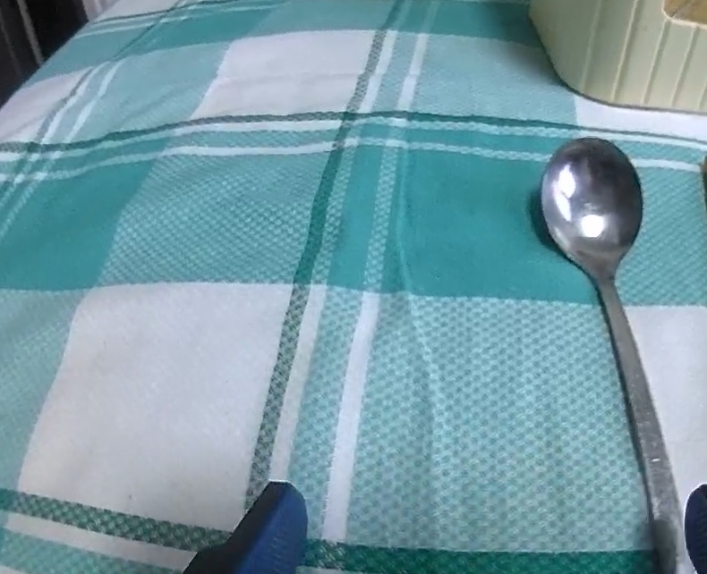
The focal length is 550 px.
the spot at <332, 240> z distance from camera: 7.0in.
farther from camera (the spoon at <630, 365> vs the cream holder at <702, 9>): The cream holder.
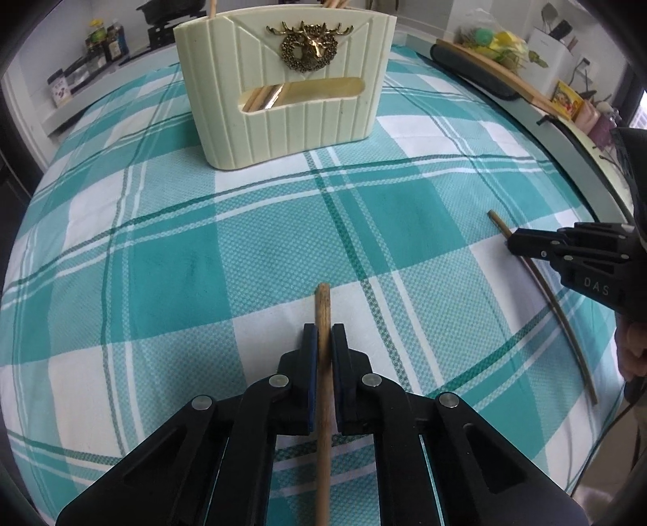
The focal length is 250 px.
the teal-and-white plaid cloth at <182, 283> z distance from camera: 5.2in.
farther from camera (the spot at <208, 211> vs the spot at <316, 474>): The spot at <208, 211>.
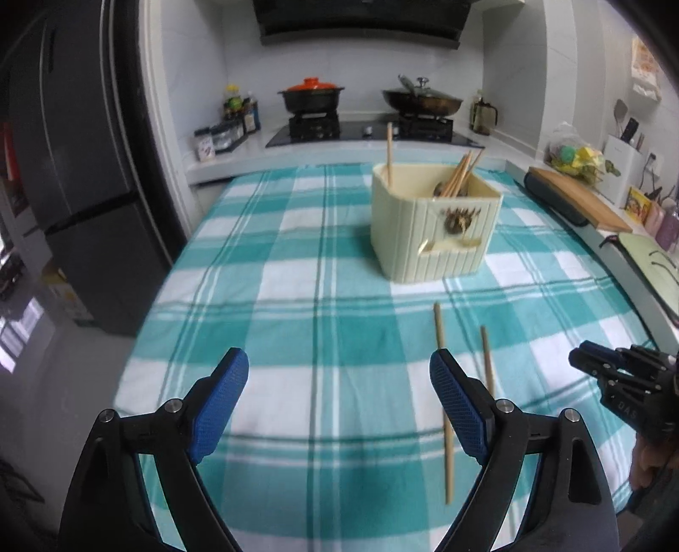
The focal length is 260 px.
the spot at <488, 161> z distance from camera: 25.9in.
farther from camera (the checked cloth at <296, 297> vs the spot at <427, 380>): The checked cloth at <296, 297>.
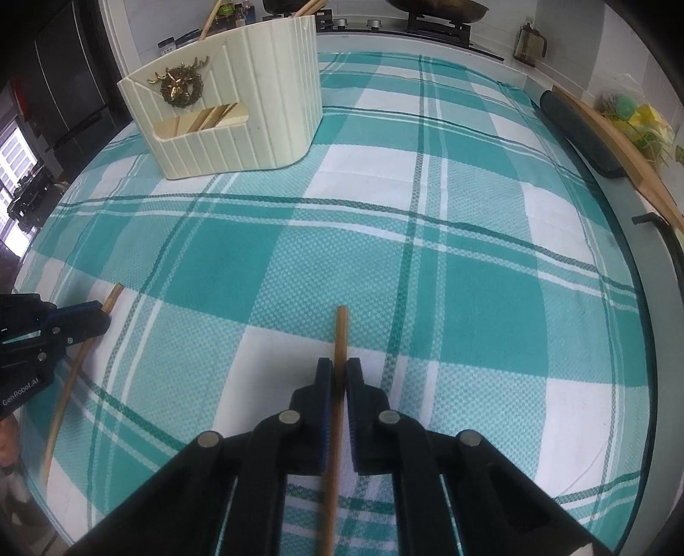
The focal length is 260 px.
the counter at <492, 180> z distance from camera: 7.1in.
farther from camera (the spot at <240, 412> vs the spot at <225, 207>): The spot at <225, 207>.
